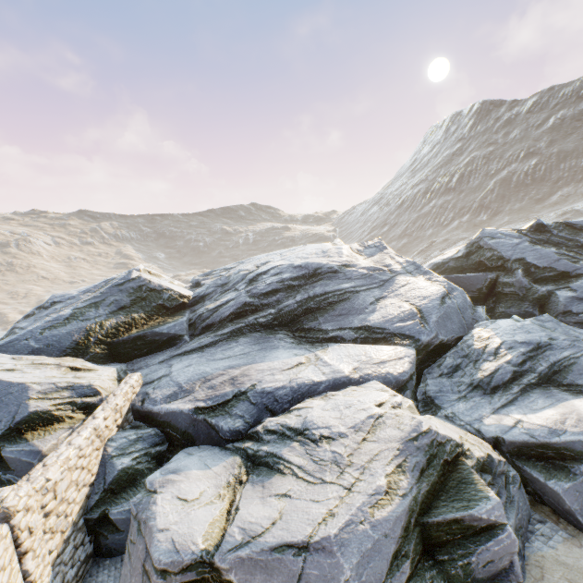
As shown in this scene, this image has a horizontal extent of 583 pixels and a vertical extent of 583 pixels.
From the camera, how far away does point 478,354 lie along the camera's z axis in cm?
1101

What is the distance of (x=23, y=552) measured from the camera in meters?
5.17

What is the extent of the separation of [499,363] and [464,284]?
312 inches

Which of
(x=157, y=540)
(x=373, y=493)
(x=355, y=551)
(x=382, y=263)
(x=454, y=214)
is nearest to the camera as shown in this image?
(x=355, y=551)

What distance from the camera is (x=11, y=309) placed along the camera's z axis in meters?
72.9

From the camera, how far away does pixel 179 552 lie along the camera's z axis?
484cm

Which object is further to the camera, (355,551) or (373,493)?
(373,493)

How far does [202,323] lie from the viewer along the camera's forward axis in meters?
14.4

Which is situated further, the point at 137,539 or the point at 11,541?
the point at 137,539

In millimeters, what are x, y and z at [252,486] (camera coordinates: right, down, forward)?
(-803, 4046, 6124)

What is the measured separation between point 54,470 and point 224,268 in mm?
16803

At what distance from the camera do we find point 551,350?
10139 mm

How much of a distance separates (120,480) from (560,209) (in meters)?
77.2

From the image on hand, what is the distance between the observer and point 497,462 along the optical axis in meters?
6.94

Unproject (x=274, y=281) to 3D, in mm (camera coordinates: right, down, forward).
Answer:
(-846, -508, 15123)

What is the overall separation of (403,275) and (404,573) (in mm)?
12371

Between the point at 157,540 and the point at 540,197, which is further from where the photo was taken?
the point at 540,197

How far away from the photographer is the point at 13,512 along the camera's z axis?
16.6ft

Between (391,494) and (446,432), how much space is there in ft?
7.14

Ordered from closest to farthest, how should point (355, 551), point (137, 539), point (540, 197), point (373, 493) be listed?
point (355, 551) → point (373, 493) → point (137, 539) → point (540, 197)

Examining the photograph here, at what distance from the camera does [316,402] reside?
310 inches

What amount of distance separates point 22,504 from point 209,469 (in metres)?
3.42

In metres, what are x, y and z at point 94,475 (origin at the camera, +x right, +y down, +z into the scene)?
(-5.11, 4.78, 7.69)
